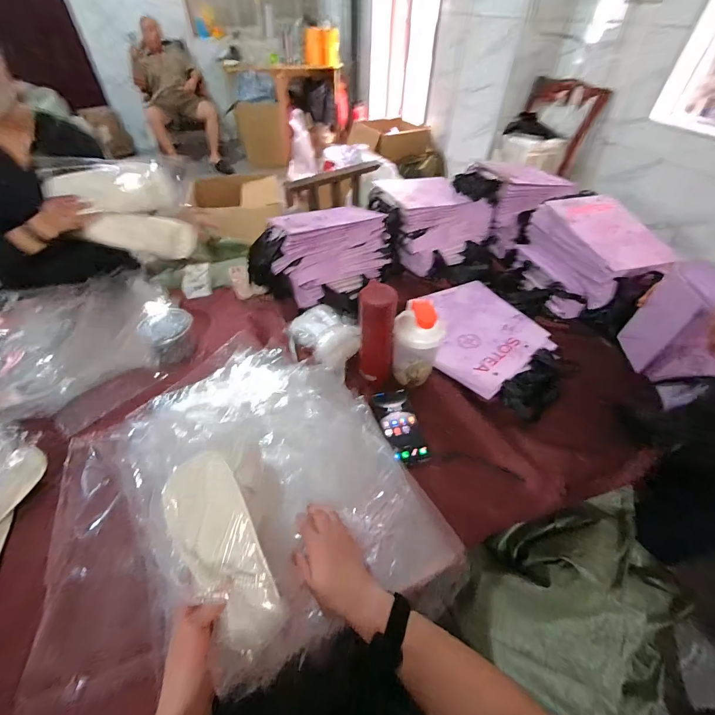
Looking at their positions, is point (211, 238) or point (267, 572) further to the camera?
point (211, 238)

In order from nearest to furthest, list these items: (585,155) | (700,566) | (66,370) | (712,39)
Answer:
(66,370) < (700,566) < (712,39) < (585,155)

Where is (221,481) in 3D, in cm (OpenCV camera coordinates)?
(-18.3, 16.6, 45.9)

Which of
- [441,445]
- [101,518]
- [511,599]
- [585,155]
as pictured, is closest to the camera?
[101,518]

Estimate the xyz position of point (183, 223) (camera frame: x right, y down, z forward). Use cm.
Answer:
(-51.8, -39.7, 101.4)

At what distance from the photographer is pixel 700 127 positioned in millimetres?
1694

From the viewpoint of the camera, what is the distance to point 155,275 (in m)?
1.066

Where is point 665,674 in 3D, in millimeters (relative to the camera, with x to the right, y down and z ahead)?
(856, 880, 946)

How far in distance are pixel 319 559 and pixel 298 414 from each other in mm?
268

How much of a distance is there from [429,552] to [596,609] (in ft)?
2.520

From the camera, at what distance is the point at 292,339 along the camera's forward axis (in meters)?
0.820

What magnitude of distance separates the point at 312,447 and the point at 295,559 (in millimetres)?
186

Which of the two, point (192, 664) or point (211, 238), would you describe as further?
point (211, 238)

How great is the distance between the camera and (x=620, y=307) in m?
0.858

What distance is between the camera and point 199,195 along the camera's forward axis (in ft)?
6.696

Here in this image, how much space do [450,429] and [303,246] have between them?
556 millimetres

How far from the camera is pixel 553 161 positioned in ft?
6.506

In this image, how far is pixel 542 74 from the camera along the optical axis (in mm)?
2082

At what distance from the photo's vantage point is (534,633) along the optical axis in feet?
3.055

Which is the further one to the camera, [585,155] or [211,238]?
[585,155]

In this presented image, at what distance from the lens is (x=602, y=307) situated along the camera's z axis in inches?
34.69

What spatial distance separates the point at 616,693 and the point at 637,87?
2.542 meters

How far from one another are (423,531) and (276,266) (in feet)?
2.198
